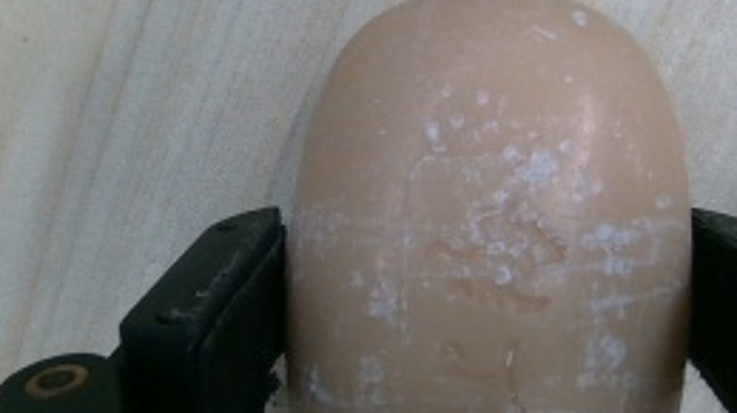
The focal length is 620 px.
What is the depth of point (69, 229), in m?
0.110
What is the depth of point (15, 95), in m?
0.109
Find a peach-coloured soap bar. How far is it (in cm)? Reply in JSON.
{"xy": [490, 229], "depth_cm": 7.0}
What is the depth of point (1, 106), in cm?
10.9
